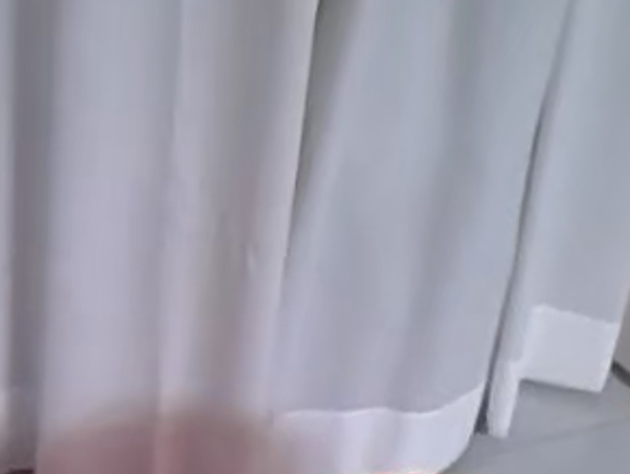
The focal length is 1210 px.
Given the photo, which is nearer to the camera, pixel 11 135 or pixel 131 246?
pixel 11 135

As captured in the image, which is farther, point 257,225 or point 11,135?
point 257,225

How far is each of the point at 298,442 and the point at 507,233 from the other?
0.992 ft

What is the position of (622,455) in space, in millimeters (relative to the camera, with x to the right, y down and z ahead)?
(340, 242, 1372)

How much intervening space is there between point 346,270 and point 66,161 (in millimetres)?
327

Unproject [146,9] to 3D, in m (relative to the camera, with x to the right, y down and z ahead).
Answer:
(-0.107, -0.145, 0.769)

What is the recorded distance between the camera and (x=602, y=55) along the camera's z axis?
122.8 cm

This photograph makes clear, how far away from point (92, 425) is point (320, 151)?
329 mm

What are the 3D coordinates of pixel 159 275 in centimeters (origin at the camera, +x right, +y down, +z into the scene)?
(-13.6, 3.3, 105.3)

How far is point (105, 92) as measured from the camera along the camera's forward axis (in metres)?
0.857

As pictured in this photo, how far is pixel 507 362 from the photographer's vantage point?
129.4 centimetres

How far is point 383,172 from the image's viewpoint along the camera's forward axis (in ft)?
3.666

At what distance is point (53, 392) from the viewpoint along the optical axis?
1.130m

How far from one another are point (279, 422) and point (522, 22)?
1.423 feet

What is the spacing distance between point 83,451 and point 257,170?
1.075 ft

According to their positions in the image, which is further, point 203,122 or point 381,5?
point 381,5

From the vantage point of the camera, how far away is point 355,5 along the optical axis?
1.005 m

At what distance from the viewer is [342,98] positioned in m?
1.038

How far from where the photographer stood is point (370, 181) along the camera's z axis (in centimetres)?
110.8

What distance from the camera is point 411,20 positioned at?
1.056 metres

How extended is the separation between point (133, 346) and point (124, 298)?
6.3cm
